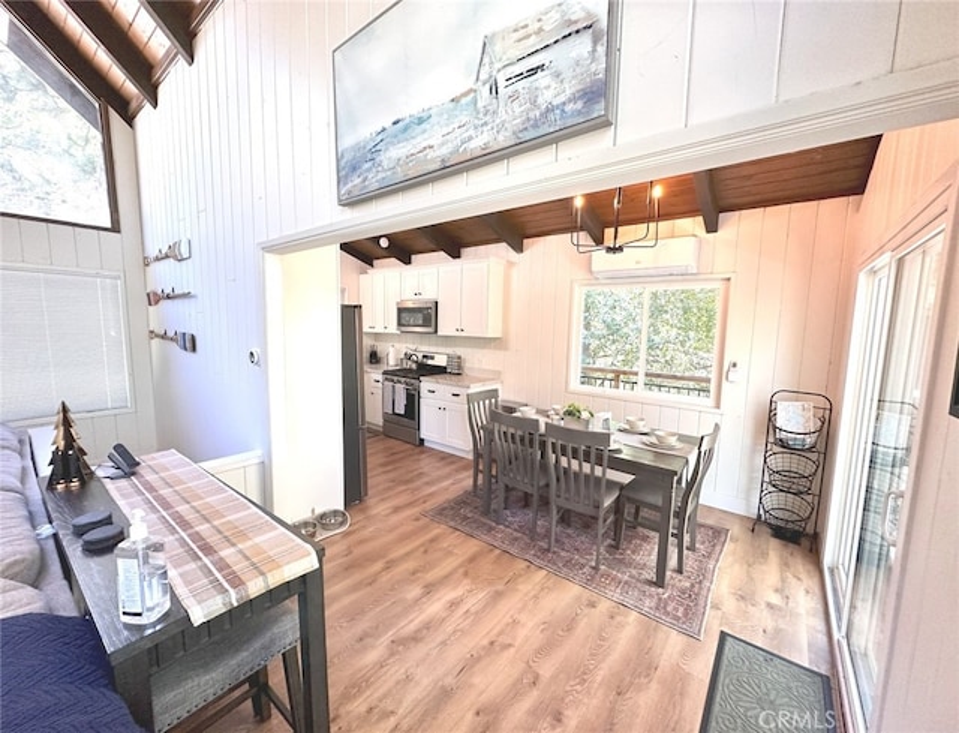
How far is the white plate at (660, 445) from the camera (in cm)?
276.6
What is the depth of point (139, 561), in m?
0.942
